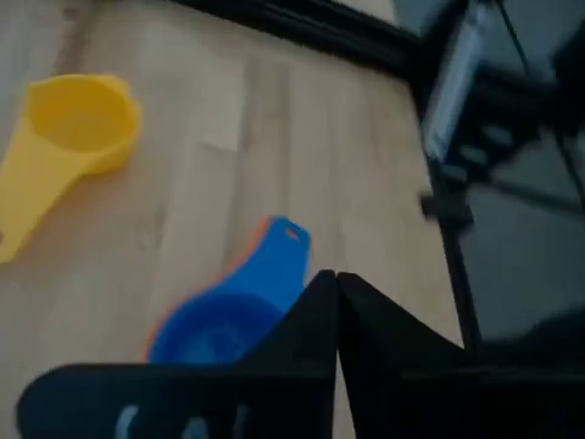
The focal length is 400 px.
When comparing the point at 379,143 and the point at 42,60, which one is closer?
the point at 42,60

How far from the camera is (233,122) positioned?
343mm

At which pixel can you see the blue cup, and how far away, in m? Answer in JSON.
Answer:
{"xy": [219, 328], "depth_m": 0.221}

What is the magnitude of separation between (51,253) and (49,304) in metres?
0.032

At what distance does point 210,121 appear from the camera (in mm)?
335

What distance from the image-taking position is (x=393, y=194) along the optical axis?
14.54 inches

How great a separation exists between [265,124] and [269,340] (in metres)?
0.307

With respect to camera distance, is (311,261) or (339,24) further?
(339,24)

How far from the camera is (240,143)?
334mm

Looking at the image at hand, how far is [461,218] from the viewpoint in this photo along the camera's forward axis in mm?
376

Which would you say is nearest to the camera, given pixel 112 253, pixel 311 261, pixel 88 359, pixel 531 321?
pixel 88 359

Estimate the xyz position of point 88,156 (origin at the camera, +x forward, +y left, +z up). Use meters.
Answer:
(0.241, 0.123, 0.038)

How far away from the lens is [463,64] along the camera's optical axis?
41.1 centimetres

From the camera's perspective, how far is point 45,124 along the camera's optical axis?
0.248m

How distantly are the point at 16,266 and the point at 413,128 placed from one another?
0.379m

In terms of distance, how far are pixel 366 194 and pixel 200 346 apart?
20.5 cm

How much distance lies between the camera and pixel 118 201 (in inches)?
10.66

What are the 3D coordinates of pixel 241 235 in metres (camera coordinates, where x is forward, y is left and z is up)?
(0.291, 0.037, -0.012)
